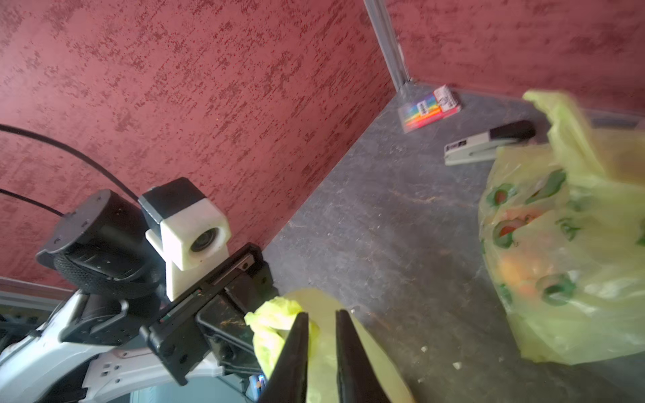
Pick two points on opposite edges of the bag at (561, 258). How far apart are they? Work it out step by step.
Actual size: about 28.3 cm
Edge pixels: (561, 93), (561, 362)
Apparent size = 362 - 93 = 269 px
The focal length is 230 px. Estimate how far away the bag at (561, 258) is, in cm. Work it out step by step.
Depth = focal length * actual size / apparent size = 230 * 28.3 / 269 = 24.2 cm
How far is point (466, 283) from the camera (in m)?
0.390
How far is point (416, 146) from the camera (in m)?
0.579
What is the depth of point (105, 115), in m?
0.436
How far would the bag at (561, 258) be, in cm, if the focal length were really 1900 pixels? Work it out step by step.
Depth = focal length * actual size / apparent size = 1900 * 28.3 / 269 = 199.9 cm
